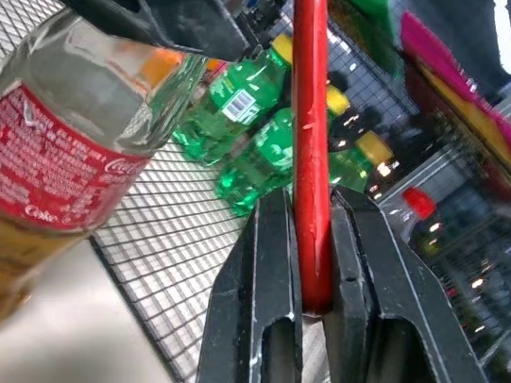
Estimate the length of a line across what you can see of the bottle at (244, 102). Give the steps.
Real span: about 5.6 cm
Endpoints: (218, 78), (259, 117)
Span in the image = sqrt((259 - 218)^2 + (117 - 78)^2) = 57 px
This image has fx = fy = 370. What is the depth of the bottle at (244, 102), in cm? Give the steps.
Distance from the camera = focal length * real span / span in the image = 370 * 5.6 / 57 = 36.4 cm
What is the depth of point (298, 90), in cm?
8.6
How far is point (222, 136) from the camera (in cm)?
38.5
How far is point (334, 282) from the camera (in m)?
0.069
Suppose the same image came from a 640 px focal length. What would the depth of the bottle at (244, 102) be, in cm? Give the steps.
Distance from the camera = focal length * real span / span in the image = 640 * 5.6 / 57 = 62.9 cm
